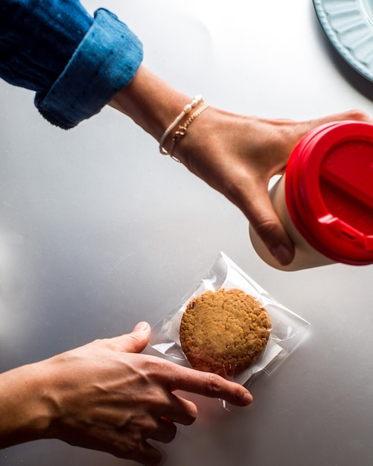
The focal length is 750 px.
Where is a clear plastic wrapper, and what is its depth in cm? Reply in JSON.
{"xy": [240, 281], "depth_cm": 71.3}
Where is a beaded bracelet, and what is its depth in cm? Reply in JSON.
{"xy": [177, 120], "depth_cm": 58.7}
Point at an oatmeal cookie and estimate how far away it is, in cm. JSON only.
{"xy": [224, 331], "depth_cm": 68.4}
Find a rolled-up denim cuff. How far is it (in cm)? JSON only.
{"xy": [93, 72], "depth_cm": 55.8}
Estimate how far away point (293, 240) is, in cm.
55.5
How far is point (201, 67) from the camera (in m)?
0.77
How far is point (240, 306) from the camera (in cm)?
69.1
